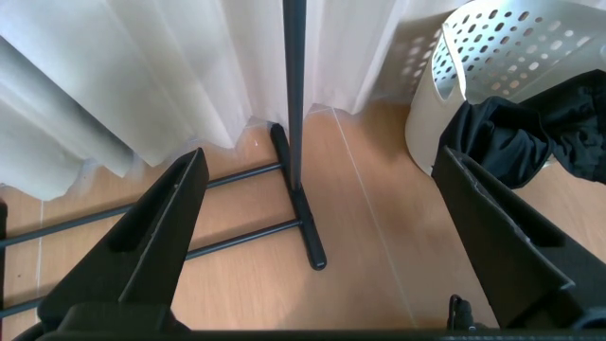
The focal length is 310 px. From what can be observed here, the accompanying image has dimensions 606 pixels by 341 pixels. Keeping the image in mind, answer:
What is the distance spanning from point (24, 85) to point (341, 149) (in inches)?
26.76

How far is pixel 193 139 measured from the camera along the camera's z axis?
2.789 feet

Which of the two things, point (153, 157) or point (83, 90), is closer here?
point (83, 90)

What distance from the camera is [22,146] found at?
0.645 m

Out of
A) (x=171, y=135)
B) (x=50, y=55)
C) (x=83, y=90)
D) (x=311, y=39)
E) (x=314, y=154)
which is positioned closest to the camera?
(x=50, y=55)

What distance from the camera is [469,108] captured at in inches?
20.60

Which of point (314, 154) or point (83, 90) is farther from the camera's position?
point (314, 154)

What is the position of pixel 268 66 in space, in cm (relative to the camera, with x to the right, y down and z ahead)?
(-6.8, -21.2, 64.5)

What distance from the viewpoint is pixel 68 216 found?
2.601ft

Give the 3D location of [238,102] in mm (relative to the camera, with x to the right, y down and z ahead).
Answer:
(-153, -161, 755)

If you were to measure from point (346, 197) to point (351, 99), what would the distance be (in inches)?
10.31

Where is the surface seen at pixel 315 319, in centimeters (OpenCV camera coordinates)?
(3.3, 34.4, 70.9)

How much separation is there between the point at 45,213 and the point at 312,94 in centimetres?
76.6

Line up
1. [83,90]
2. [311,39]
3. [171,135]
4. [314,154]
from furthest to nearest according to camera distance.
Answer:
[314,154]
[171,135]
[311,39]
[83,90]

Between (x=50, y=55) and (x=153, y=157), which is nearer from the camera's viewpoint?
(x=50, y=55)

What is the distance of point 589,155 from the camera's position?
0.514 metres

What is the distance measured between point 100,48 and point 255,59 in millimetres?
271

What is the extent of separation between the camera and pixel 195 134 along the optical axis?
820 mm

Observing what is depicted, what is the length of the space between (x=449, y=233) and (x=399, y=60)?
46.1 cm

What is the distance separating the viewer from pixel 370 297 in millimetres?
729

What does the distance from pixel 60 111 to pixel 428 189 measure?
0.839m

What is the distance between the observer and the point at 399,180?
2.772 ft

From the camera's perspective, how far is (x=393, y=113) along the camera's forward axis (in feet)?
3.052
